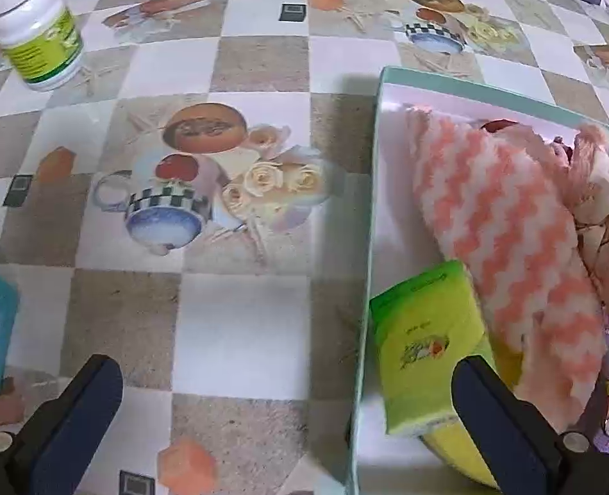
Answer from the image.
Quick one: depth of the spot at (67, 292)? 188 mm.
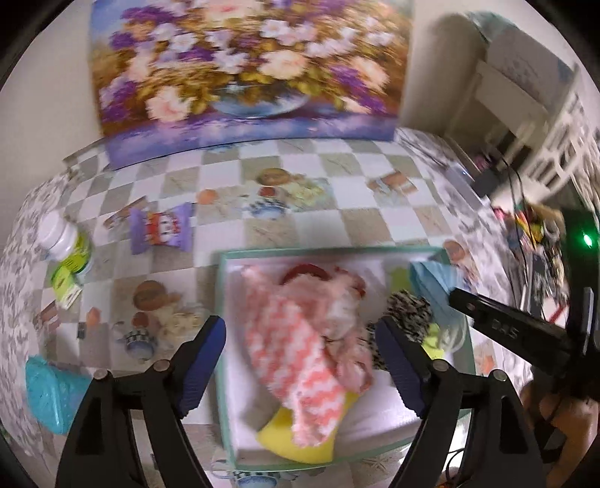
Quick one: depth of the spot at (312, 228)? 299 mm.
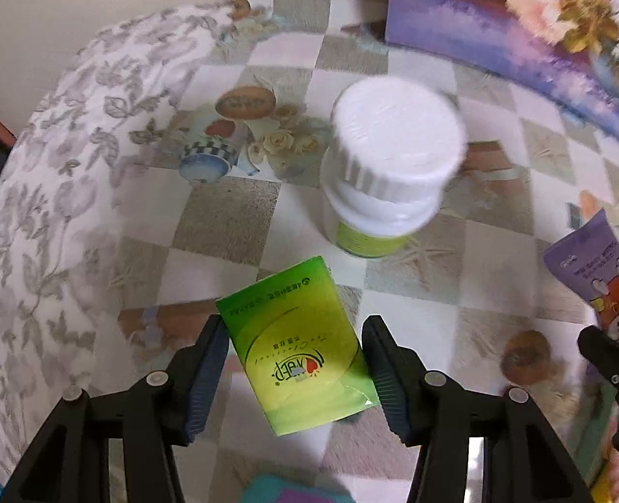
Quick one: depth of the spot at (511, 42)? 187 mm.
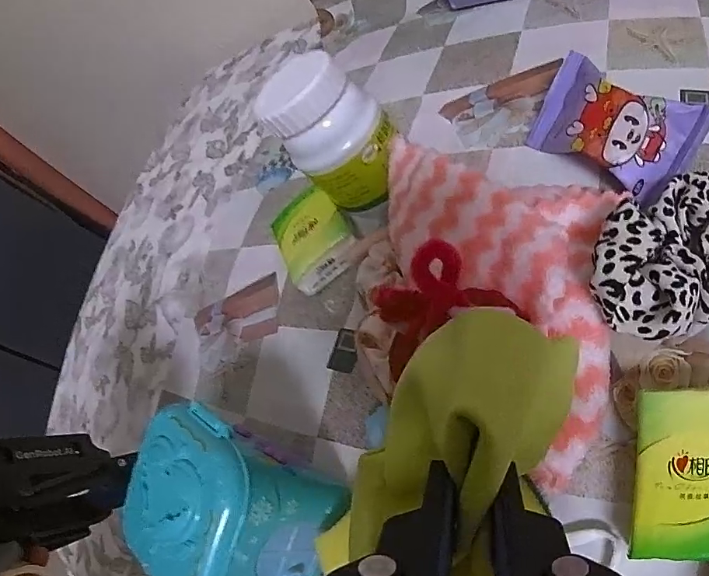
Quick one: depth of the spot at (655, 283)? 144 mm.
